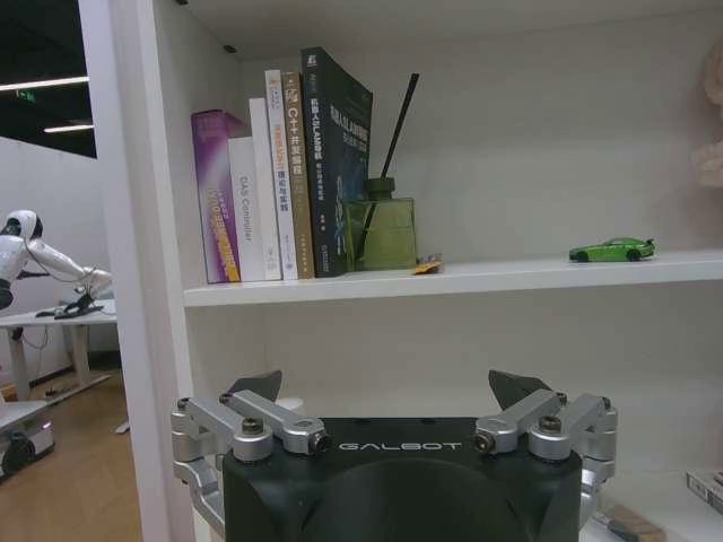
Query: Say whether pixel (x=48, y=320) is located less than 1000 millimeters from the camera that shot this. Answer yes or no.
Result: no
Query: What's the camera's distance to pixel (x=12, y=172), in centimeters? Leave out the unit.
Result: 340.6
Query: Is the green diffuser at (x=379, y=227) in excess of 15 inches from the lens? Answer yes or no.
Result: yes
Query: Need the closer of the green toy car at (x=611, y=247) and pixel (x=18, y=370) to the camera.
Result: green toy car at (x=611, y=247)
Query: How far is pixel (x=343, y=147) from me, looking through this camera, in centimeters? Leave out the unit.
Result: 56.4
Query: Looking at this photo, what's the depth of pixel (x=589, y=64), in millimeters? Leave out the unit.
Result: 631
